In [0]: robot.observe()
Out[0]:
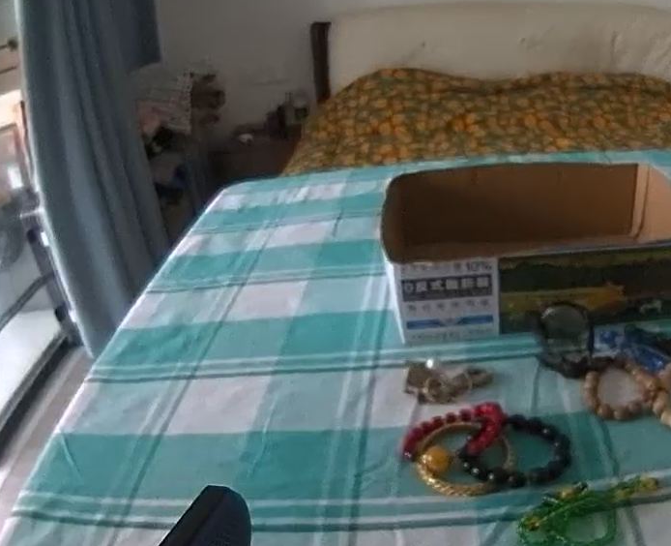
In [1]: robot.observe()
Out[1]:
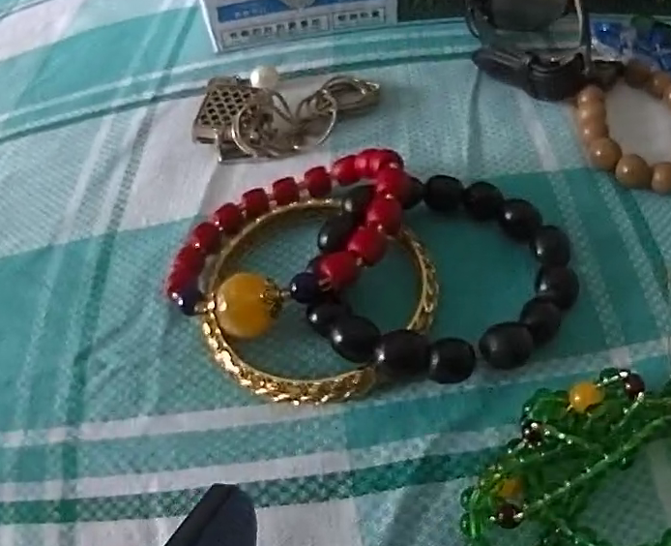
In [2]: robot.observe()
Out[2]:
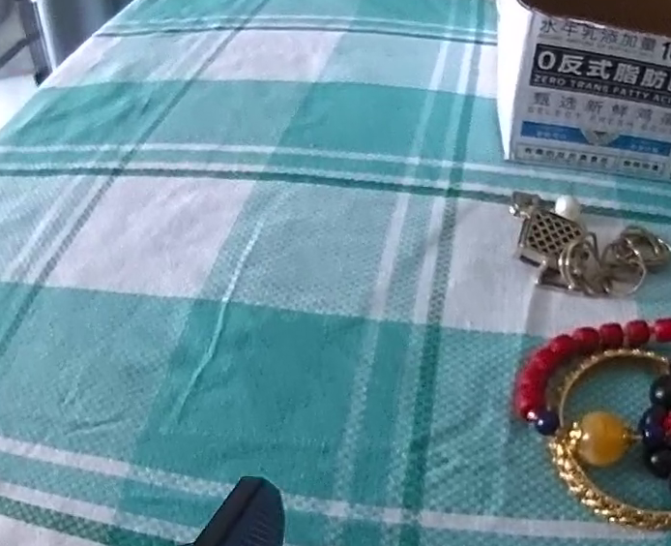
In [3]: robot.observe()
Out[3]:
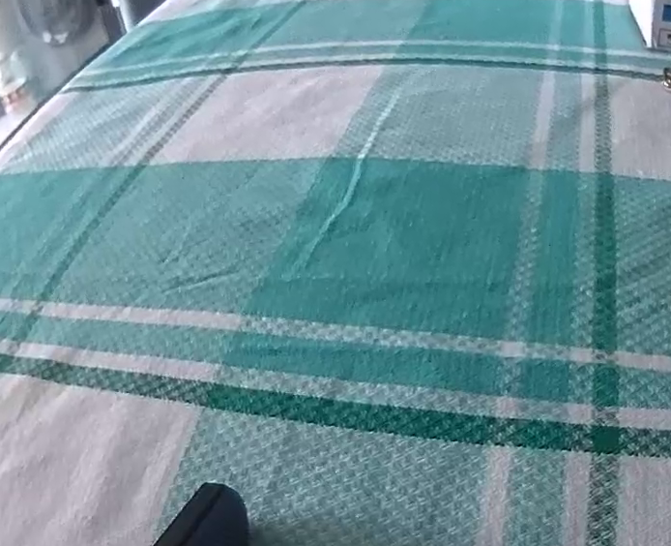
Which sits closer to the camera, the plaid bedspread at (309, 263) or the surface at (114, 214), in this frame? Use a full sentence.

Checking the plaid bedspread at (309, 263) against the surface at (114, 214), the one with less depth is the plaid bedspread at (309, 263).

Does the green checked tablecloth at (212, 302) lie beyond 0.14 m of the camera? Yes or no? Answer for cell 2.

Yes.

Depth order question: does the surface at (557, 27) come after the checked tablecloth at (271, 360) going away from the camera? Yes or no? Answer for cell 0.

Yes.

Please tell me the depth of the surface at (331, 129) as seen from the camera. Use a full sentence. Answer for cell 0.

The distance between the lens and the surface at (331, 129) is 2.348 m.

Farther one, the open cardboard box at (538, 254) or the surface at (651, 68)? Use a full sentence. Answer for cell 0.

Of the open cardboard box at (538, 254) and the surface at (651, 68), the more remote from the camera is the surface at (651, 68).

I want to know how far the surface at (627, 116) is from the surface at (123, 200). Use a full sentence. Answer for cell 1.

The 3D distance between the surface at (627, 116) and the surface at (123, 200) comes to 0.191 m.

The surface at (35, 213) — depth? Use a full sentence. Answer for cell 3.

The surface at (35, 213) is at a depth of 0.223 m.

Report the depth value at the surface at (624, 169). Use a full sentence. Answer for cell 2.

The distance from the camera to the surface at (624, 169) is 0.267 m.

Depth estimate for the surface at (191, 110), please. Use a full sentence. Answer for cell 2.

The surface at (191, 110) is at a depth of 0.330 m.

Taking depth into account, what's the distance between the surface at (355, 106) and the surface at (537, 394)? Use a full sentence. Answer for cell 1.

Measured point to point, the surface at (355, 106) and the surface at (537, 394) are 0.128 m apart.

